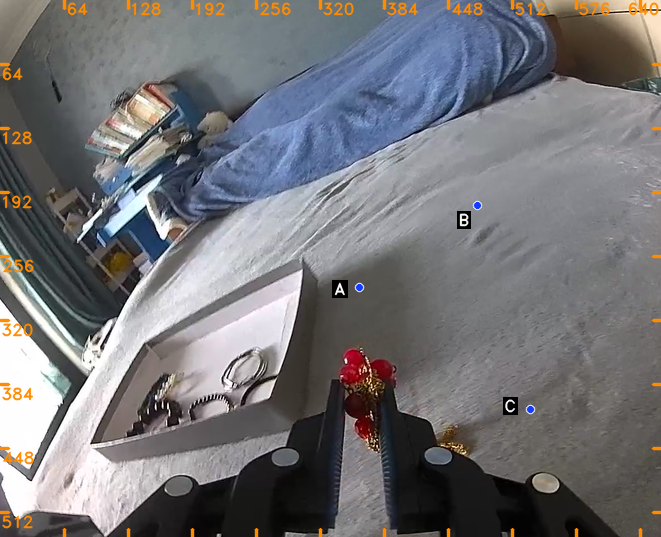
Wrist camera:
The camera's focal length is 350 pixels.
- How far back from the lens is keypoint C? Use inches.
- approx. 5.8 inches
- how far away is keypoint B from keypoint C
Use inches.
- approx. 10.3 inches
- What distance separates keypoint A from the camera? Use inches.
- approx. 13.4 inches
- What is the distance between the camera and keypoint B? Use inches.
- approx. 14.0 inches
